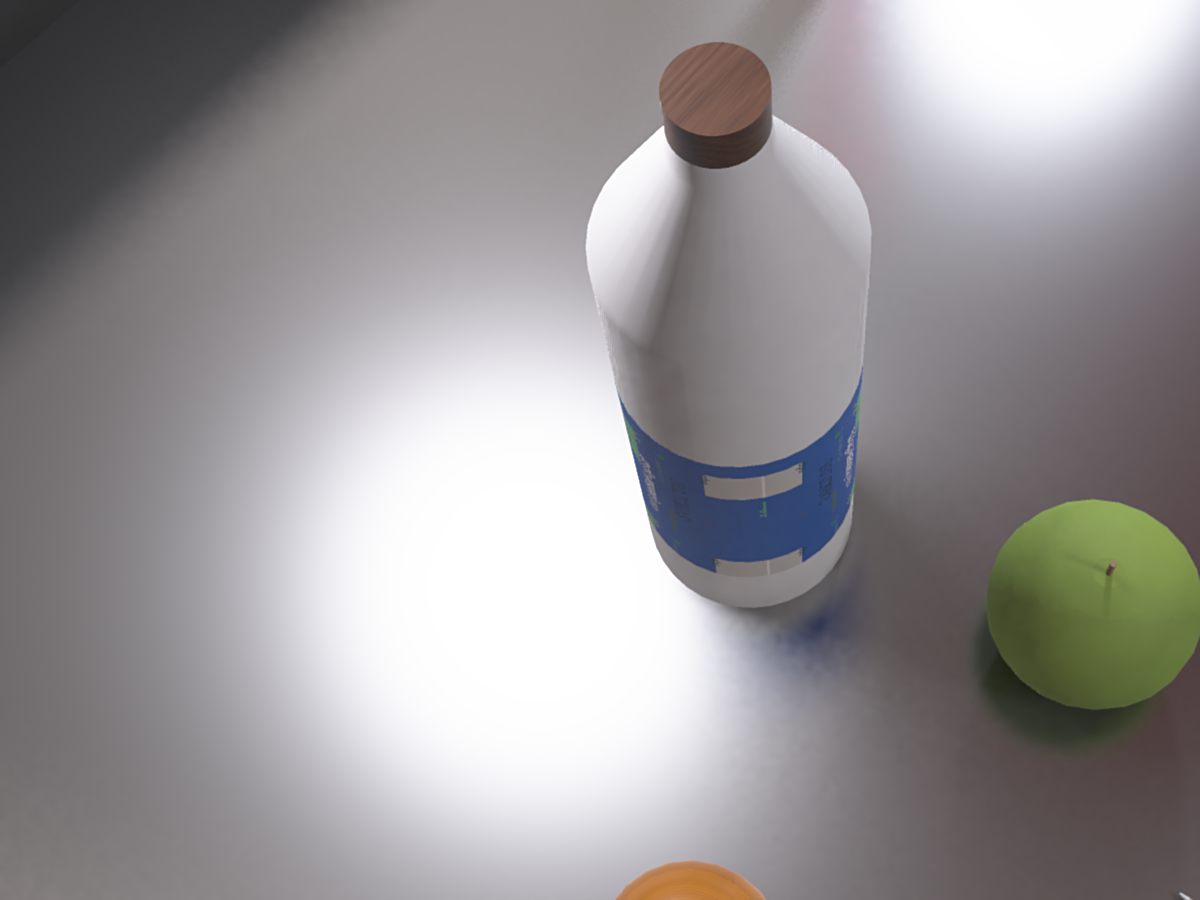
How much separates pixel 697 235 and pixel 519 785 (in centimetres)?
30.3

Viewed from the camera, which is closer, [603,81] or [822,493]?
[822,493]

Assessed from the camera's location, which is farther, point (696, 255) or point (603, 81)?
point (603, 81)

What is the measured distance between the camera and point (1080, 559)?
62.8 cm

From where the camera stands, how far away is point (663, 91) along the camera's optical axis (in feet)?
1.47

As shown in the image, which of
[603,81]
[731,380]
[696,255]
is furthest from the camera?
[603,81]

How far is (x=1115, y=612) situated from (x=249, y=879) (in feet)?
1.19

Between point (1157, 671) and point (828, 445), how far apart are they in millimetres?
160

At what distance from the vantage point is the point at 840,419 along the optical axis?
1.889ft

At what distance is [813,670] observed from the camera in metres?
0.70

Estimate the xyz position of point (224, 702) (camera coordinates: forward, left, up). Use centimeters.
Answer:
(72.2, 16.2, -10.9)

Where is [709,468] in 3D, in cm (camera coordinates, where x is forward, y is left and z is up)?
(57.6, -3.8, -0.6)

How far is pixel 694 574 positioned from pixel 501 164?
24.2 cm

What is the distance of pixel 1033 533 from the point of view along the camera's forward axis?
0.65 meters

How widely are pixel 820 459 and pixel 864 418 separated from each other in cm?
15.7

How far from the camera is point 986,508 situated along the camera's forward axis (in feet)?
2.36

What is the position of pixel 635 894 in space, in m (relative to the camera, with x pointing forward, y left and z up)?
(0.617, -0.013, -0.163)

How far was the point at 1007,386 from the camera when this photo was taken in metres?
0.74

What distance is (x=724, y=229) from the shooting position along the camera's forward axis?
471 millimetres

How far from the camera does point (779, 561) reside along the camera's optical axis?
664 millimetres

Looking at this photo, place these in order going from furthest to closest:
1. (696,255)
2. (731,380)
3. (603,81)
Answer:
1. (603,81)
2. (731,380)
3. (696,255)

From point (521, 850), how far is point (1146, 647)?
0.848 feet

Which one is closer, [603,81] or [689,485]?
[689,485]
